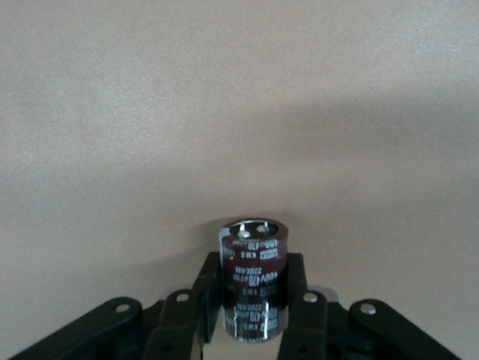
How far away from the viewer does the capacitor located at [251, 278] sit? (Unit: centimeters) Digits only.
12.7
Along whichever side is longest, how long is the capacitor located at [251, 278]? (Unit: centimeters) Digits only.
4.9
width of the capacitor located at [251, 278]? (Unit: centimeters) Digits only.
2.6
